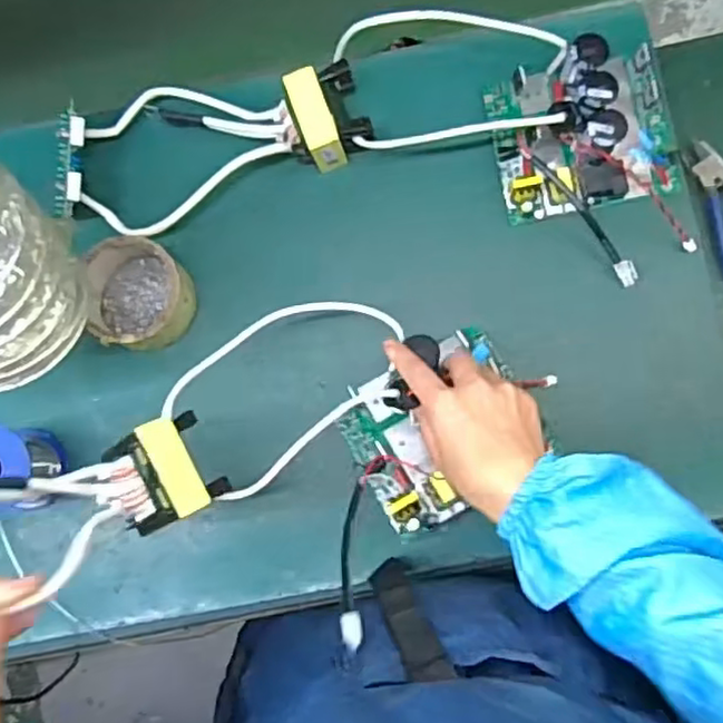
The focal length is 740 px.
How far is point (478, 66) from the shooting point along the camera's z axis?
613 mm

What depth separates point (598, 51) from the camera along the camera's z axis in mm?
565

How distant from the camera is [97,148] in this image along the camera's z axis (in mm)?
622

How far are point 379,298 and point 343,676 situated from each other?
31.8 cm

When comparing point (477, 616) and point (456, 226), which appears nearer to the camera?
point (477, 616)

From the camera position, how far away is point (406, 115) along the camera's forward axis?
0.63 meters

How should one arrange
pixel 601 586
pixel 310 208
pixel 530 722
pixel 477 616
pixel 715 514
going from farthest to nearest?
pixel 310 208 → pixel 715 514 → pixel 477 616 → pixel 601 586 → pixel 530 722

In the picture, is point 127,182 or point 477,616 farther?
point 127,182

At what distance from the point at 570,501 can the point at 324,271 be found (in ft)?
1.01

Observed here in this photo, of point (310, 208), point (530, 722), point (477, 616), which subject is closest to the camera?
point (530, 722)

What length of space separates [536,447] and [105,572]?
1.173 ft

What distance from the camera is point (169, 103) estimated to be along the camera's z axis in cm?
63.2

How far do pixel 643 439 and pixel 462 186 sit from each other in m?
0.25

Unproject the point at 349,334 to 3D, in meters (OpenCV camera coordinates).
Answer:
(-0.010, -0.021, 0.597)

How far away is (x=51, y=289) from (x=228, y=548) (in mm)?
257

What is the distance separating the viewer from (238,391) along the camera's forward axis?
0.59 metres

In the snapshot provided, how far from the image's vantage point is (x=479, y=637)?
1.377ft

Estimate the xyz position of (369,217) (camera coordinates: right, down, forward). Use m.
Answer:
(0.007, -0.121, 0.624)

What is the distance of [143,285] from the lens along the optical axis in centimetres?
61.5

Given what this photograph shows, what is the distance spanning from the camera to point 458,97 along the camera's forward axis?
621 mm

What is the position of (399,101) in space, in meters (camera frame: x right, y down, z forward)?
(0.032, -0.217, 0.623)

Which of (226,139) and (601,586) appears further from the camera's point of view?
(226,139)

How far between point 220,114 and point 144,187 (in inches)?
3.50
